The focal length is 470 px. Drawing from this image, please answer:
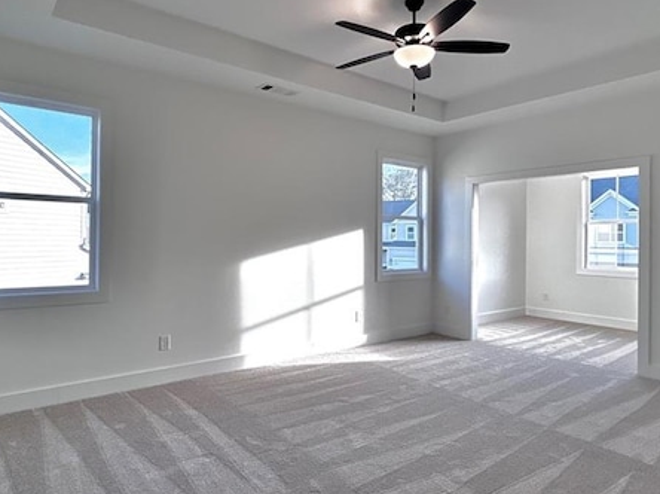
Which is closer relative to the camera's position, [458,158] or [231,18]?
[231,18]

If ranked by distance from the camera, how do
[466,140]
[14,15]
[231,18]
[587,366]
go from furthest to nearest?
[466,140] → [587,366] → [231,18] → [14,15]

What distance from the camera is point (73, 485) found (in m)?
2.35

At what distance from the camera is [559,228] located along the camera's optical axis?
7.61 m

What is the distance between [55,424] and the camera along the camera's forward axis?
10.1ft

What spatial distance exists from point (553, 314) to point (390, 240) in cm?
347

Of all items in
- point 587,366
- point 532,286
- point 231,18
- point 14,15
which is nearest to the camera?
point 14,15

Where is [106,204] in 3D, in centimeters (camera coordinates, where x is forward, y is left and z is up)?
(369, 179, 34)

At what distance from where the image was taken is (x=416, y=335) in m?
6.16

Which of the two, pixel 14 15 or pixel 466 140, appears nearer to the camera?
pixel 14 15

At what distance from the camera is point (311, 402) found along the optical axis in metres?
3.62

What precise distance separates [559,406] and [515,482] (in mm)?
1366

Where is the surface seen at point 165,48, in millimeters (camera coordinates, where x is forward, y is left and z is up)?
(3449, 1227, 1483)

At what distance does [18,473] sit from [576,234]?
24.9 ft

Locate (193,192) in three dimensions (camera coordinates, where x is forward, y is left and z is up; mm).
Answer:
(4184, 1231, 492)

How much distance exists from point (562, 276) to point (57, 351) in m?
7.07

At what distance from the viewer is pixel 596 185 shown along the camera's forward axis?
7.35 metres

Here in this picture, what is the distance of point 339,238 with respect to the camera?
5.34m

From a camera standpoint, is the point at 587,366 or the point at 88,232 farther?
the point at 587,366

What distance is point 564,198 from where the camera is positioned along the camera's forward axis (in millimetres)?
7532

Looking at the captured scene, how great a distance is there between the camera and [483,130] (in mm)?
5747

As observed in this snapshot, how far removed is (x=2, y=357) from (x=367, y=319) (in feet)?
12.1

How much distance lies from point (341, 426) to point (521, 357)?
9.10ft
